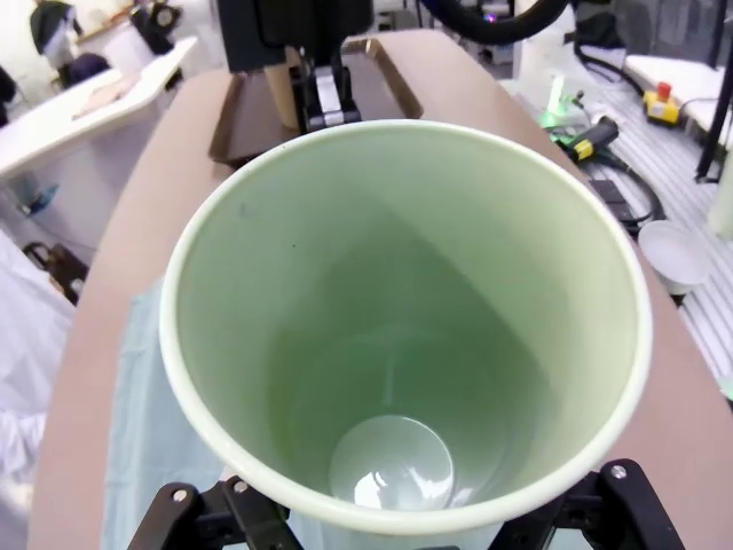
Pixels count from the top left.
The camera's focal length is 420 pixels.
Hey, which is nearer the camera, the surface at 565,213 or the surface at 648,468? surface at 565,213
Which is closer: the surface at 687,383, the surface at 431,305? surface at 431,305
Taking 6.9 cm as the threshold, is the surface at 395,160 beyond it from the camera? (yes/no) yes
At what distance from the camera does the surface at 661,417 appear? (in cm) Number only. 24.0
